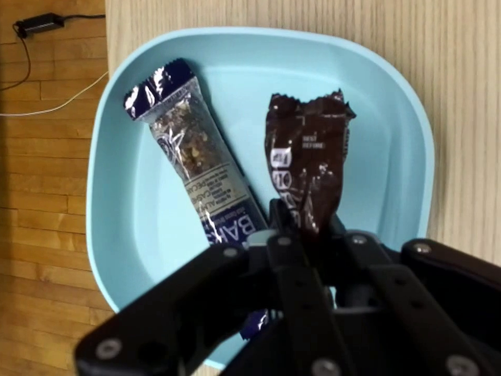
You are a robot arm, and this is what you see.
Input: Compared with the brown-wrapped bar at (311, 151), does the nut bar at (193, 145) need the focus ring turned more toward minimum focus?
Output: no
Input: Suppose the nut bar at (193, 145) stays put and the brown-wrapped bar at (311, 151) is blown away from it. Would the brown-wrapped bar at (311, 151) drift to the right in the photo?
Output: yes
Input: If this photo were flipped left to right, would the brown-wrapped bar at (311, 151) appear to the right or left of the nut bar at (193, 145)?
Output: left
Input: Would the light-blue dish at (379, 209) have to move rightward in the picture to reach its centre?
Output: no
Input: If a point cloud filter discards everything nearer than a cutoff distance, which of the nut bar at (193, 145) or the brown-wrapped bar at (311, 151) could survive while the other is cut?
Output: the nut bar
